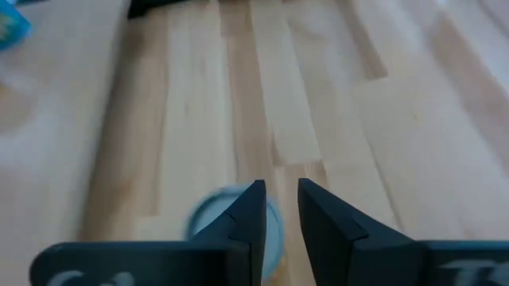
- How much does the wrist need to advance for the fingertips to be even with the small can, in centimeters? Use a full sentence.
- Only counting the approach direction, the small can is forward of the fingertip plane by 24.3 cm.
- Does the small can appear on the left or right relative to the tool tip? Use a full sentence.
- Aligning the TCP with the small can requires a shift to the left.
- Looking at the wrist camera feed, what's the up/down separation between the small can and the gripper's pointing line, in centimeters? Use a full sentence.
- In gripper coordinates, the vertical delta from the gripper's pointing axis to the small can is 8.7 cm up.
